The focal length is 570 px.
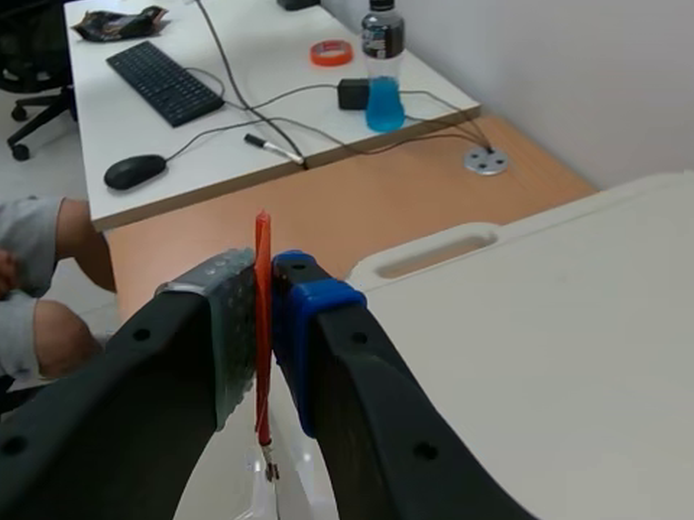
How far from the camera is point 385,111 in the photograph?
977mm

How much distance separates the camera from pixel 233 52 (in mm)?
1264

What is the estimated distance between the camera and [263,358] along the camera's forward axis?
12.2cm

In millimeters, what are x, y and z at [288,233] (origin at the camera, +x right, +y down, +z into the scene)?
(-86, -39, 824)

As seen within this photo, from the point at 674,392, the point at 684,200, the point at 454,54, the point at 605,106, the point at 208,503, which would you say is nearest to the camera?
the point at 208,503

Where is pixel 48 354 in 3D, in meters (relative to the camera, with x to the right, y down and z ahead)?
(-0.511, 0.162, 0.940)

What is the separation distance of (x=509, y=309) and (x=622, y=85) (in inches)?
18.98

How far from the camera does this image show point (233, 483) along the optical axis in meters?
0.331

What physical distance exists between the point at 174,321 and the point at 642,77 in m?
0.769

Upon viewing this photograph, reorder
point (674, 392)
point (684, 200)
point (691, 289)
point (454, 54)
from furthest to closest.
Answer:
point (454, 54)
point (684, 200)
point (691, 289)
point (674, 392)

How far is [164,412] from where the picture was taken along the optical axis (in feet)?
0.283

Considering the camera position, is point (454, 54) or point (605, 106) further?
point (454, 54)

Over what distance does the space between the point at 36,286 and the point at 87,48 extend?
0.635m

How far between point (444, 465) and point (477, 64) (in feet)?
3.439

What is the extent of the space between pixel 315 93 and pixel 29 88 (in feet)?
5.305

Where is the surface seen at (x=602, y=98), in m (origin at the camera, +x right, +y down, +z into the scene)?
(0.347, -0.220, 0.780)

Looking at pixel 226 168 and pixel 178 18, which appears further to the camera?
pixel 178 18

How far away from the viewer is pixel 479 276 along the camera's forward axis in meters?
0.438

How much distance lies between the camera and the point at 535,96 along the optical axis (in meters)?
0.905

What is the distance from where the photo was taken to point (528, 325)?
40.3 cm

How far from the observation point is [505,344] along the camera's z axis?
1.290ft

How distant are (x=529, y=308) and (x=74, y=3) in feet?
5.535

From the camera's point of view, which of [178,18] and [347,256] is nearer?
[347,256]
